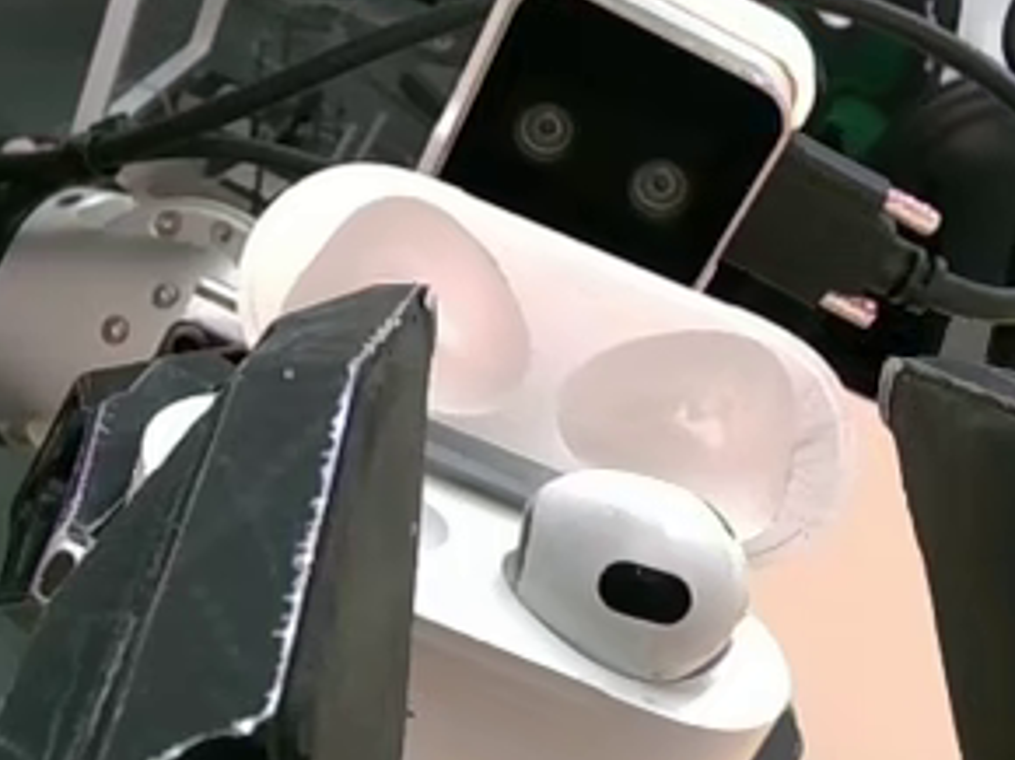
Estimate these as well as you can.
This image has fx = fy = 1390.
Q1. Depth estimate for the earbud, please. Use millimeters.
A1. about 112 millimeters

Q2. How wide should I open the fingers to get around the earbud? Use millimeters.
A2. about 19 millimeters

